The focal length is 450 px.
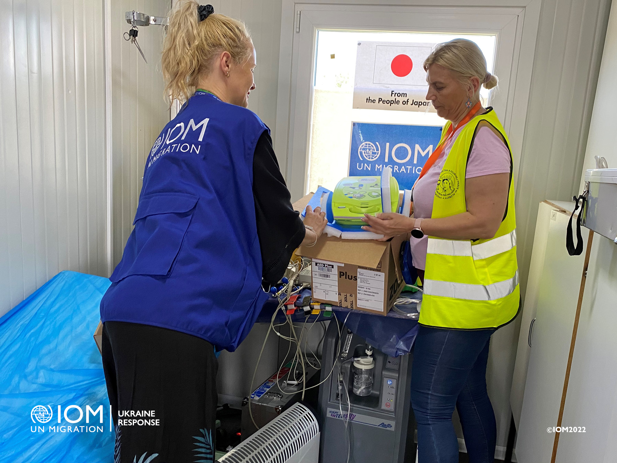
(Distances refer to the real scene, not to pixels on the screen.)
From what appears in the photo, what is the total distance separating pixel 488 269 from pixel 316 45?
1.46 meters

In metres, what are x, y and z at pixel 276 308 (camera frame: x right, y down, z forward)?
(-0.12, 0.30, 1.74)

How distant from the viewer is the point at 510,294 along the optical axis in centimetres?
144

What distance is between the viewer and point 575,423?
1095 mm

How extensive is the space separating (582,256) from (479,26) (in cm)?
133

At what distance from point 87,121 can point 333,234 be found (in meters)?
1.22

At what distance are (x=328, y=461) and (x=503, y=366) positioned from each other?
970mm

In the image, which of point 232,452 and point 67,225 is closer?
point 232,452

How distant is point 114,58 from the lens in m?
2.05

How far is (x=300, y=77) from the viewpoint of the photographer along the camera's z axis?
2275mm

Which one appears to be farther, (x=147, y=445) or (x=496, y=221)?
(x=496, y=221)

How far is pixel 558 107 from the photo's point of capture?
2012 mm

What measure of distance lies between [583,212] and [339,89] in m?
1.48

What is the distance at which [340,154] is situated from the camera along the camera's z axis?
2.31 metres

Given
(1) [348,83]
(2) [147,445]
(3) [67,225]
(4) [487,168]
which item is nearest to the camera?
(2) [147,445]

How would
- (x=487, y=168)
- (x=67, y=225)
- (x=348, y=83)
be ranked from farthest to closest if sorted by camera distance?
(x=348, y=83), (x=67, y=225), (x=487, y=168)

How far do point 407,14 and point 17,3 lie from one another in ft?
5.23

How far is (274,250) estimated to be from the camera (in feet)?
3.64

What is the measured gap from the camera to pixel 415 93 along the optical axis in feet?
7.14

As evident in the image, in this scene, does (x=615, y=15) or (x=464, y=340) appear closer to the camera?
(x=464, y=340)

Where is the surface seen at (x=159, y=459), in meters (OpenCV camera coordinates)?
(-0.31, 0.48, 0.95)

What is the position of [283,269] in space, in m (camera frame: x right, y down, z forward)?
(-0.06, 0.10, 1.14)

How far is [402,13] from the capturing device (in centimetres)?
212
